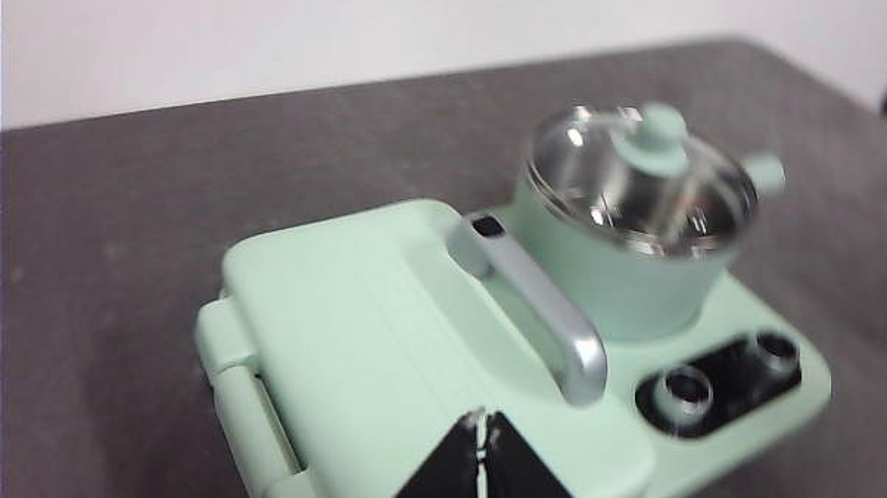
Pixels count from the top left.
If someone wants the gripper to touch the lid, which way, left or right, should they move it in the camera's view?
right
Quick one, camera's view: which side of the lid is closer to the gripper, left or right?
left
